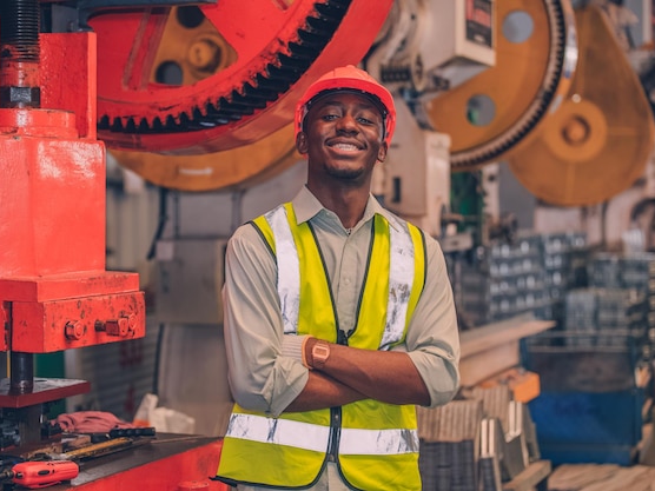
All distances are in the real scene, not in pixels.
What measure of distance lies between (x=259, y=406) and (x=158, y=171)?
8.44 ft

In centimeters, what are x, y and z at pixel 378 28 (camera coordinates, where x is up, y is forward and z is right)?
(62, 307, 15)

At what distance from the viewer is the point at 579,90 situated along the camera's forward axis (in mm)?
9306

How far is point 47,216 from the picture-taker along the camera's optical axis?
2.38 m

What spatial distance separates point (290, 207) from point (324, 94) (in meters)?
0.28

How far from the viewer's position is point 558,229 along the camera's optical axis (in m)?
10.0

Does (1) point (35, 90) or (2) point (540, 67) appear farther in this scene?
(2) point (540, 67)

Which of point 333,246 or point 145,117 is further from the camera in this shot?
point 145,117

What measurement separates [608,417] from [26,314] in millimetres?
4730

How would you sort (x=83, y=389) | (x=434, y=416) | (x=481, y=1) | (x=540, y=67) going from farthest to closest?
(x=540, y=67), (x=481, y=1), (x=434, y=416), (x=83, y=389)

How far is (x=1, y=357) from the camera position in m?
2.92

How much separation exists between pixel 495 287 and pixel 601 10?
343 cm

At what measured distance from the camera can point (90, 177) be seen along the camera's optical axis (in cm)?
248

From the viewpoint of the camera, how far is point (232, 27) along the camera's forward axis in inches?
121

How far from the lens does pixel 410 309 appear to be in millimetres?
2480

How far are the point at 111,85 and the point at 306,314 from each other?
1258 mm

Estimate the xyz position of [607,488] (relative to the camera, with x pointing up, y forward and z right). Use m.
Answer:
(-1.19, 5.27, 1.37)

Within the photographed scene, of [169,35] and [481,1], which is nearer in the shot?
[169,35]

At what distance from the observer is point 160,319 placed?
5.02 metres

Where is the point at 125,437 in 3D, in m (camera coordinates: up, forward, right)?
(-0.50, 2.77, -0.52)

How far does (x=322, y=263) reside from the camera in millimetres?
2434

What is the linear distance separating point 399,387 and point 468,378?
3065mm

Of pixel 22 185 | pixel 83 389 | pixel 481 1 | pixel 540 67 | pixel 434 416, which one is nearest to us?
pixel 22 185
